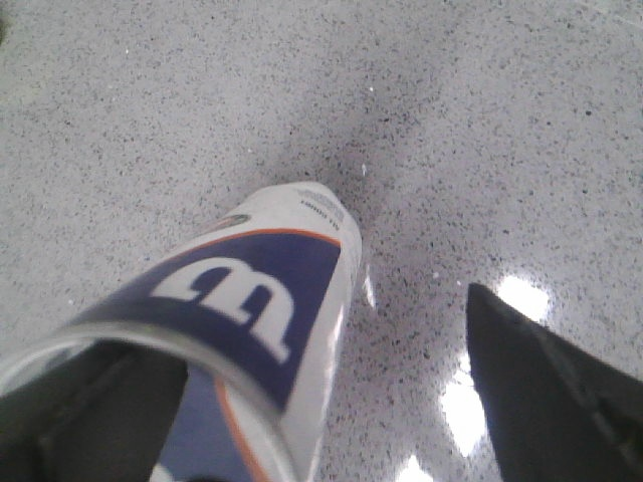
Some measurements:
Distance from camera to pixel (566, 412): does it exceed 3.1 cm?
Yes.

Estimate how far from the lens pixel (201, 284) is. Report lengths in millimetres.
109

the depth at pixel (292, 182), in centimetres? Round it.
32

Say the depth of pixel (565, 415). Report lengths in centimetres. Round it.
7

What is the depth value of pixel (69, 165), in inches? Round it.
14

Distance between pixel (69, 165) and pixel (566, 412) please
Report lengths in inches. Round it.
14

